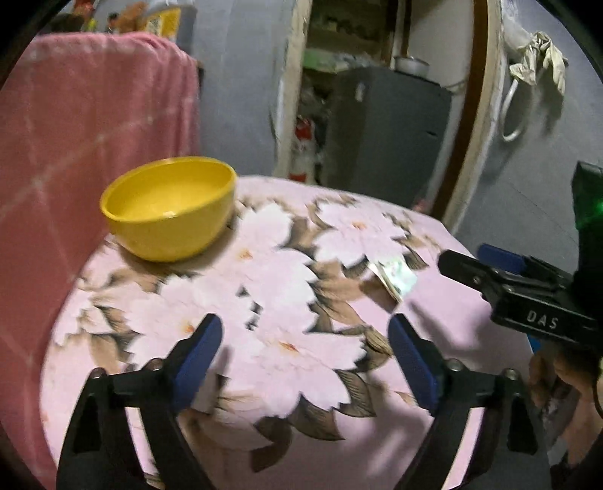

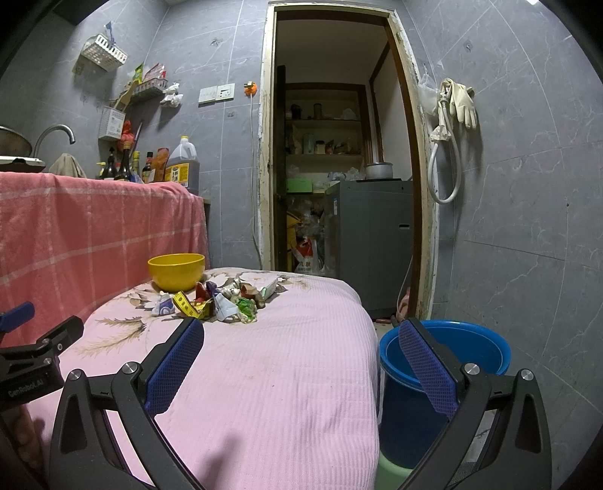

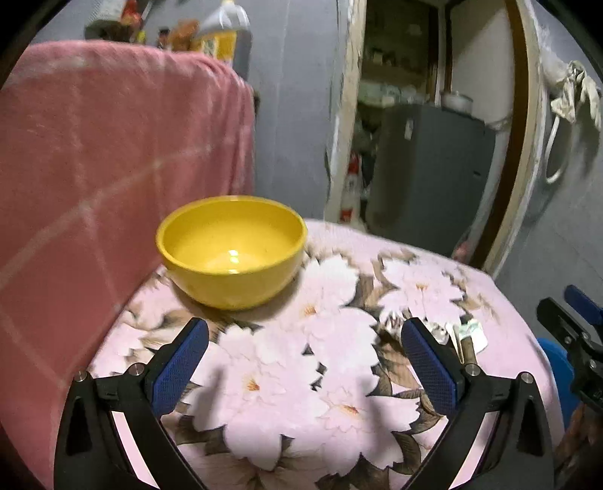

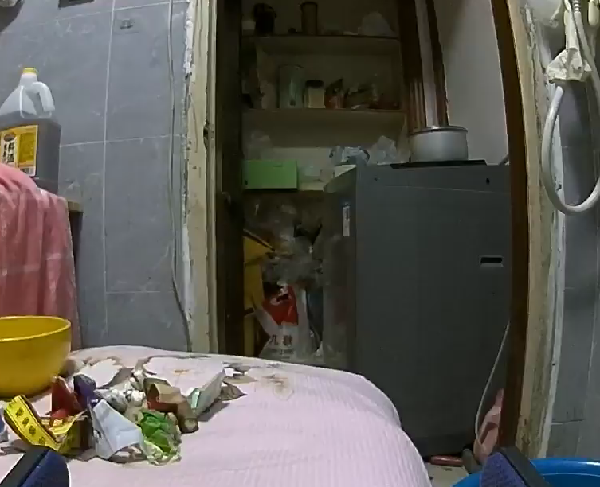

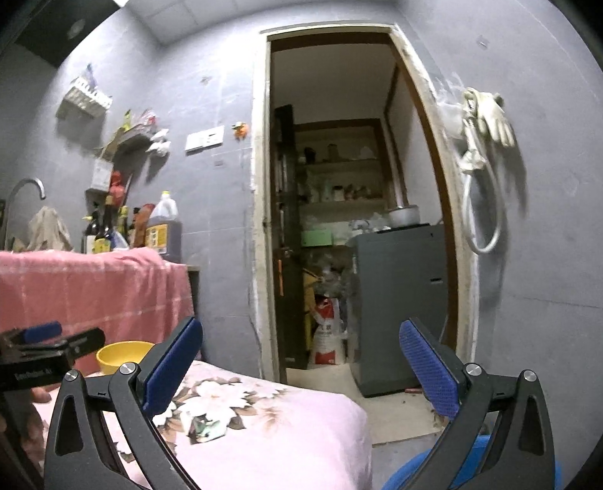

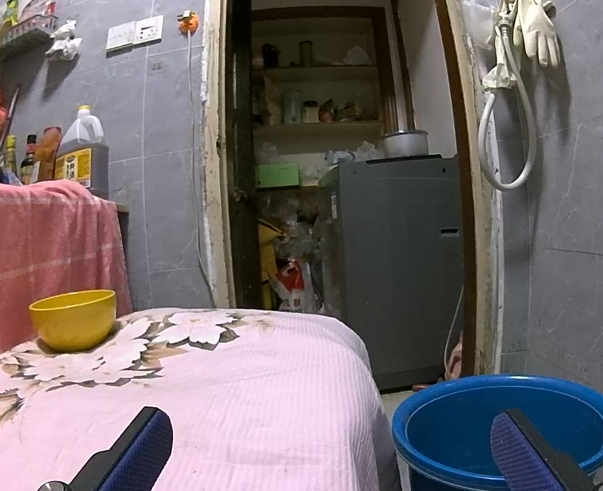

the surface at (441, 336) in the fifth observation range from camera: 94.7 centimeters.
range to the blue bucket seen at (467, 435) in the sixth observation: 45.0 centimeters.
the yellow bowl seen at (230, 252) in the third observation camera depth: 25.5 centimeters.
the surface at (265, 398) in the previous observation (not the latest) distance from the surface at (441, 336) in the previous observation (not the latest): 101.8 centimeters.
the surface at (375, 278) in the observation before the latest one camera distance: 103.3 centimeters.
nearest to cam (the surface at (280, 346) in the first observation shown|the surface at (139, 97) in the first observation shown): The surface at (280, 346) in the first observation shown.
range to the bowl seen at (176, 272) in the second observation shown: 42.0 centimeters.
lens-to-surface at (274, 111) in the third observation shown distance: 50.2 centimeters.
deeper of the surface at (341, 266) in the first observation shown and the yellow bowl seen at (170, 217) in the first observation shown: The surface at (341, 266) in the first observation shown.
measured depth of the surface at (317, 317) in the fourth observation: 183.4 centimeters.
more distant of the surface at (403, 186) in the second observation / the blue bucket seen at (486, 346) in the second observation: The surface at (403, 186) in the second observation.
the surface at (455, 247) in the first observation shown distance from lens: 24.7 centimeters.
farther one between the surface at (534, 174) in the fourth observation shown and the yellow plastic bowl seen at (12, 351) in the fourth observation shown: The surface at (534, 174) in the fourth observation shown.
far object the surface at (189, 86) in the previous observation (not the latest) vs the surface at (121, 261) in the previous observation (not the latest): The surface at (189, 86) in the previous observation (not the latest).
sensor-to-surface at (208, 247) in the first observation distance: 21.4 centimeters.
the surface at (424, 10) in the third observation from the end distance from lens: 206.4 centimeters.
